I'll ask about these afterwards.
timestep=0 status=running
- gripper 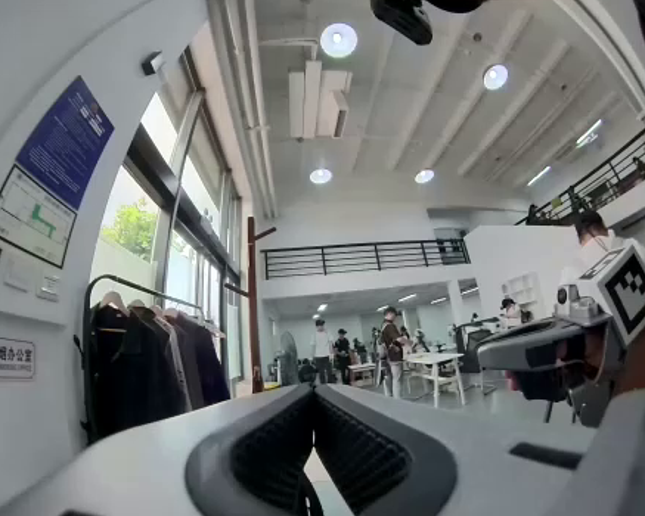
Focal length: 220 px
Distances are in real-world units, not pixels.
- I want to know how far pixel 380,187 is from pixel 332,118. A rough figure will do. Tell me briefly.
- About 3.2 m apart.
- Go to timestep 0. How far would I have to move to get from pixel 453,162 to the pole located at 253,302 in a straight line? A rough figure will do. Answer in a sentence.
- I'd say 7.6 m.
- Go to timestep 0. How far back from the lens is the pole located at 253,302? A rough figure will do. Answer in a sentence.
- That's 0.7 m.
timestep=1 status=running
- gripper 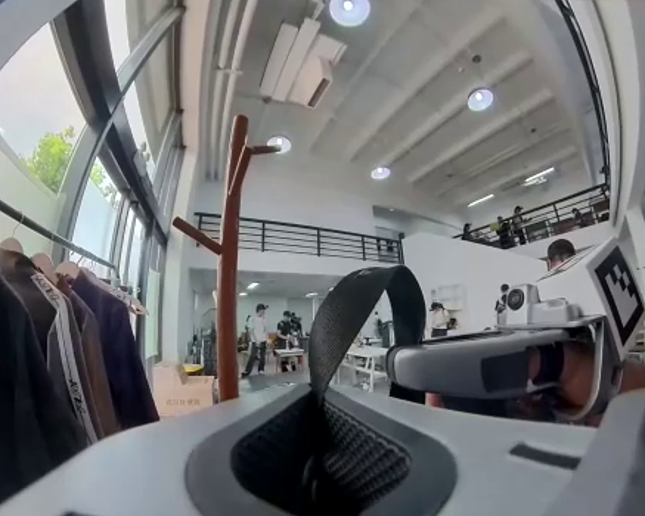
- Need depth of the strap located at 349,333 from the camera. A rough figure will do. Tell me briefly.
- Estimated at 0.1 m.
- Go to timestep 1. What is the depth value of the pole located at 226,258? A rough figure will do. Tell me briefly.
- About 0.3 m from the camera.
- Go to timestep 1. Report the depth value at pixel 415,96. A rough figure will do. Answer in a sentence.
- That's 4.3 m.
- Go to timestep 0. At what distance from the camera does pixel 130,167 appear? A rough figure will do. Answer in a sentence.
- The depth is 1.2 m.
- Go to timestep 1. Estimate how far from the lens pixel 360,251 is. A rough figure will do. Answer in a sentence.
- I'd estimate 6.2 m.
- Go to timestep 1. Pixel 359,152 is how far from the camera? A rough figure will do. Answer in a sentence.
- It's roughly 6.1 m from the lens.
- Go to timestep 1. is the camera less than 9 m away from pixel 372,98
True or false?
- true
